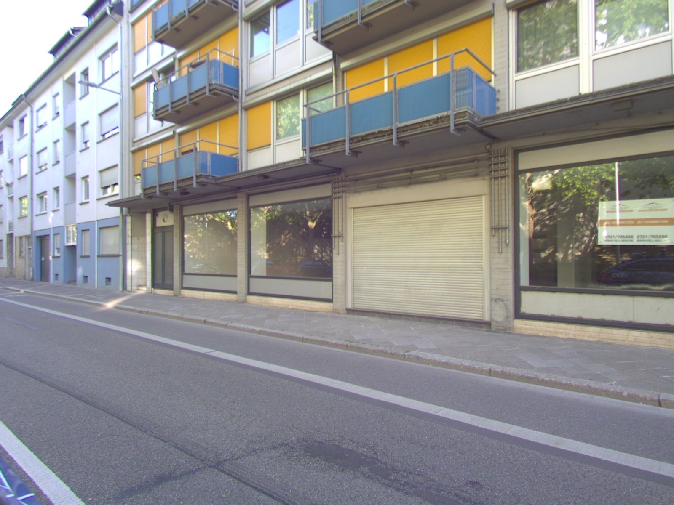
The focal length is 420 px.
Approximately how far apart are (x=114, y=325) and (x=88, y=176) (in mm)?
14797

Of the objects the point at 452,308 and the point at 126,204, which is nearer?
the point at 452,308

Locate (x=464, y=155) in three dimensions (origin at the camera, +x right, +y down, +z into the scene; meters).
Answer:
(2.57, -1.91, 8.52)

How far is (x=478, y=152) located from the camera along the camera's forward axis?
8299 mm

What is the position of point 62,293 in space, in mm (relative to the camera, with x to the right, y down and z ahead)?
(-12975, 1874, 19484)

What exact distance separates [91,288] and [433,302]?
19.0 m

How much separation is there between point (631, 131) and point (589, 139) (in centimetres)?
57

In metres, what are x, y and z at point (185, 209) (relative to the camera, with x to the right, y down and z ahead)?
(-5.66, -1.56, 15.52)

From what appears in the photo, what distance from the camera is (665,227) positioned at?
661 centimetres

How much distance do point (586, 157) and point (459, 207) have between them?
7.65 ft

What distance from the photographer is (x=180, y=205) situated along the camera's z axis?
617 inches

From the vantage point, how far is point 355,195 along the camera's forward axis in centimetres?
1034

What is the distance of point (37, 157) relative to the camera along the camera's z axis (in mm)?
28015

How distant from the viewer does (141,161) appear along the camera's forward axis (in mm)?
14580

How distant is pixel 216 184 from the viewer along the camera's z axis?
12.6 m

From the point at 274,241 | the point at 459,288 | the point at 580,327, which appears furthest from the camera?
the point at 274,241

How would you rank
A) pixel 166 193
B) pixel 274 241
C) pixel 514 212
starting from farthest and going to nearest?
pixel 274 241
pixel 166 193
pixel 514 212

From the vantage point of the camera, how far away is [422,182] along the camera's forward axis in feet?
30.1

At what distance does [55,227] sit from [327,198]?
22018 mm

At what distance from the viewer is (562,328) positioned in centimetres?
741

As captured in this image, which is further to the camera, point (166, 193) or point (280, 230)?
point (280, 230)

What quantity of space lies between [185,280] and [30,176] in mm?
21608

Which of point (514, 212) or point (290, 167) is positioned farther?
point (290, 167)
